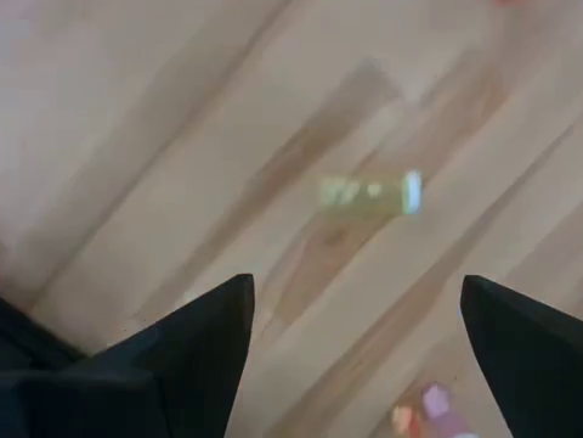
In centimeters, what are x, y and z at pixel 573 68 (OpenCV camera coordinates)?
(18.2, -9.7, 23.7)

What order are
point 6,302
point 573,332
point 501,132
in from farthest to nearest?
point 6,302 → point 501,132 → point 573,332

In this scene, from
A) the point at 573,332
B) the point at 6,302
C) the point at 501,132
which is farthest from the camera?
the point at 6,302

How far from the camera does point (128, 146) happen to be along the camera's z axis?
10.06 inches

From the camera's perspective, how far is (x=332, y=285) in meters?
0.272

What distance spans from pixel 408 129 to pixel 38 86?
0.750 ft

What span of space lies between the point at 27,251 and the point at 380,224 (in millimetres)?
235

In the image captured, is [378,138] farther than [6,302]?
No

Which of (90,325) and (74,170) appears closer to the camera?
(74,170)

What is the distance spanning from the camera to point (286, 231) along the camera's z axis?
0.870 feet

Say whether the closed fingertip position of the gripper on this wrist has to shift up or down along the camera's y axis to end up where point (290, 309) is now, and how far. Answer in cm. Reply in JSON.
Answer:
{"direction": "down", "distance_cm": 4.3}

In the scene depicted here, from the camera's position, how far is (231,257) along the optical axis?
27.0 cm

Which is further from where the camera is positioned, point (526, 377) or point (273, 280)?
point (273, 280)

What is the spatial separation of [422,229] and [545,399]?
0.200 m

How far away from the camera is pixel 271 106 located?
0.814 ft

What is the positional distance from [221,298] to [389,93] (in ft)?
0.652

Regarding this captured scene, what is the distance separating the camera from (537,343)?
0.070 m

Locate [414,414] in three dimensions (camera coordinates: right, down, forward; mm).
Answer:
(92, 145, 283)

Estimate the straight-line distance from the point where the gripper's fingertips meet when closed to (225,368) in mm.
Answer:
42

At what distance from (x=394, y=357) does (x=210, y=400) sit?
234 millimetres

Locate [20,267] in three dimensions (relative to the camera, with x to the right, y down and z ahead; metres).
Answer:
(-0.179, 0.032, 0.275)

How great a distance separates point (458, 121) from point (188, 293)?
0.701 ft

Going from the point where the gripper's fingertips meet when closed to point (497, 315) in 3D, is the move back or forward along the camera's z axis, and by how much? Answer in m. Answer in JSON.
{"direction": "back", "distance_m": 0.025}

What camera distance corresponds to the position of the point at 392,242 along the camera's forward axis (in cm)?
26.5

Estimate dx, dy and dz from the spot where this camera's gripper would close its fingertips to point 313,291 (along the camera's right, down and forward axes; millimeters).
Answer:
(-3, 30, 165)

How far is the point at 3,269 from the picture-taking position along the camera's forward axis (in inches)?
10.84

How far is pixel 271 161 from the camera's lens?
0.837 feet
